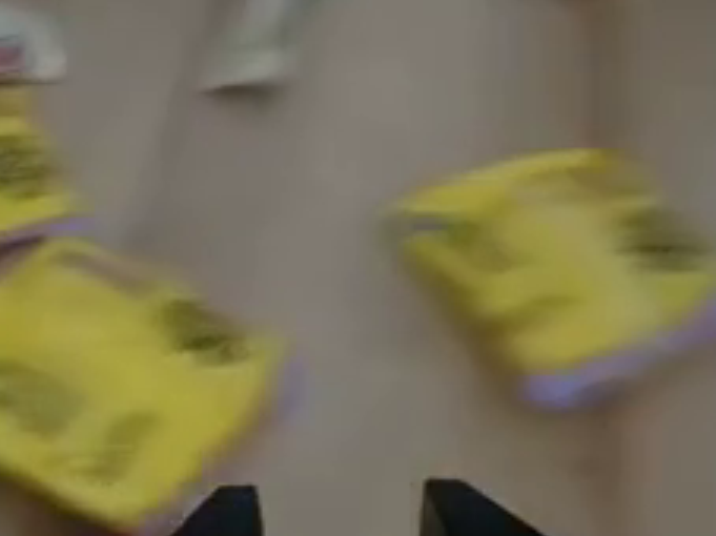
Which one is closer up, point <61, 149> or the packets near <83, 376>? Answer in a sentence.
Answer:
That's the packets near <83, 376>.
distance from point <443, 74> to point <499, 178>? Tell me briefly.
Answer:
5.1 centimeters or so.
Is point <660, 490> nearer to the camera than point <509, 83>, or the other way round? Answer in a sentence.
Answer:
I'd say point <660, 490>.
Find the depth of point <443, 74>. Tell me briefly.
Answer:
34.1 centimeters, roughly.
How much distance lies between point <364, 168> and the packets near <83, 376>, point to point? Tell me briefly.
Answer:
About 12.0 centimeters, straight-line.
